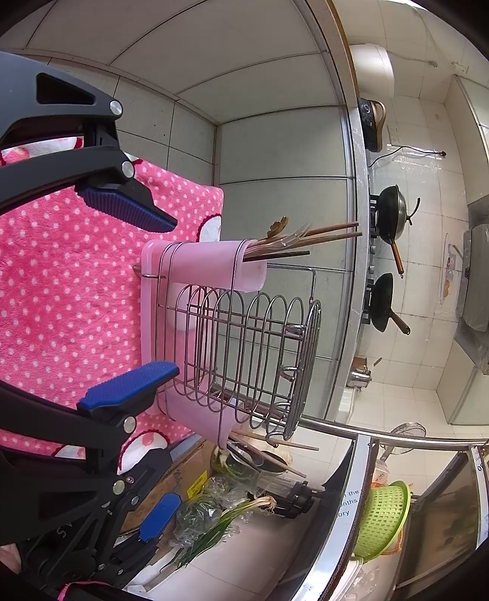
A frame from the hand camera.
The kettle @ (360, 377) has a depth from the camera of 111.1 cm.
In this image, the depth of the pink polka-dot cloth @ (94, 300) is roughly 25.4 cm.
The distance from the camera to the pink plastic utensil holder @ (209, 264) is 25.1 cm.
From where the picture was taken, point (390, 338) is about 126.1 cm away.
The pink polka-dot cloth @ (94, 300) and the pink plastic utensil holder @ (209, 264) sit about 15.5 cm from each other.
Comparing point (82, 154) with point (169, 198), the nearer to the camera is point (82, 154).
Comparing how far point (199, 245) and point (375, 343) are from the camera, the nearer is point (199, 245).
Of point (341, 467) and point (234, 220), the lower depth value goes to point (341, 467).
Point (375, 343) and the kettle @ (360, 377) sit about 34.2 cm from each other.
